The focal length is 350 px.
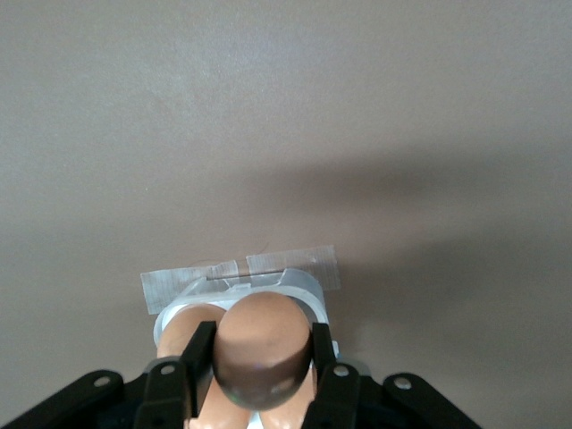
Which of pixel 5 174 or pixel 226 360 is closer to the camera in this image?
pixel 226 360

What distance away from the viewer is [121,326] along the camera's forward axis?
9.59 inches

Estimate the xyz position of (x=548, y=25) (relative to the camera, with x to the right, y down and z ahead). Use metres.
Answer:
(0.137, -0.101, 0.182)

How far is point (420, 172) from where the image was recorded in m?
0.204

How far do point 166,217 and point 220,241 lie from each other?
38 millimetres

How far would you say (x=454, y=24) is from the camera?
0.185 metres

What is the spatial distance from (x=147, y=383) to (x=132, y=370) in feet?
0.555

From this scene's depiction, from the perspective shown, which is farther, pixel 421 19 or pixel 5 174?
pixel 5 174

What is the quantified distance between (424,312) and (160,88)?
0.216 meters

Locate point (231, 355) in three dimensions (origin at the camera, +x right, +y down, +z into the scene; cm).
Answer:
(-2.2, 5.5, 13.7)

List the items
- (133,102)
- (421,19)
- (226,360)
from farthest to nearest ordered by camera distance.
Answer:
(133,102) → (421,19) → (226,360)

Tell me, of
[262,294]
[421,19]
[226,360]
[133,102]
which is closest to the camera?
[226,360]

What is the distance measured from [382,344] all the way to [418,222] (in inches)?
3.40

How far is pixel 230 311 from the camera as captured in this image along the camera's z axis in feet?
0.508

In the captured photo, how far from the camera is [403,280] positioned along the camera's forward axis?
8.68 inches

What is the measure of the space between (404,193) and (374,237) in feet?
0.105

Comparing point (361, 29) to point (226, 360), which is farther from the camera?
point (361, 29)

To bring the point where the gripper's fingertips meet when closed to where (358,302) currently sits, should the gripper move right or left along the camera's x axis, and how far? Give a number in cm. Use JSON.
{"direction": "right", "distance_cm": 5.7}

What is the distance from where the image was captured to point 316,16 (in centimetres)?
18.9

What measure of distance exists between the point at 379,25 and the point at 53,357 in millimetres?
314

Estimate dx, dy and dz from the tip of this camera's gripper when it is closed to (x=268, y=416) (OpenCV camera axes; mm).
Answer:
(0, 52, 28)

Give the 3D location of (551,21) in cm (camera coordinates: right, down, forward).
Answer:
(13.9, -10.3, 18.1)

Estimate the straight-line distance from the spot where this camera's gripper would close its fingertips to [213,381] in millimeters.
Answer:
55

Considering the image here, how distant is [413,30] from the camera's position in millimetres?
187

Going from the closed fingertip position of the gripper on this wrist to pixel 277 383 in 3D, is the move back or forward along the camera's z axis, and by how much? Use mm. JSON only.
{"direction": "back", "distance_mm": 32}

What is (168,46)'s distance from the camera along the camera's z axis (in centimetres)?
19.8

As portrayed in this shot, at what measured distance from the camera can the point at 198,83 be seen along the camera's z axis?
20.2 centimetres
